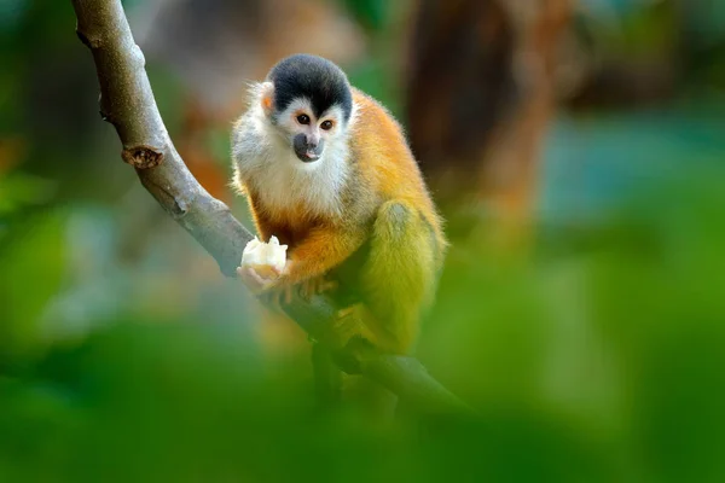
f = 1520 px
### Along the viewing direction, how far away is the white food piece? A rough figure will do.
77 cm

### Could you estimate how far the spot at pixel (580, 279) is from the camera? A rough figure will do.
39 cm

### Estimate depth: the spot at pixel (412, 238). A rough figure will do.
89 cm

### Find the depth of the squirrel monkey. A rough figure will do.
88 cm

### The spot at pixel (618, 309) vs the spot at pixel (139, 104): is the first one nearer the camera? Return a boolean.
true

### Now find how far the squirrel monkey @ (338, 197) is from the spot at pixel (412, 238). A rough figure will do.
5 cm

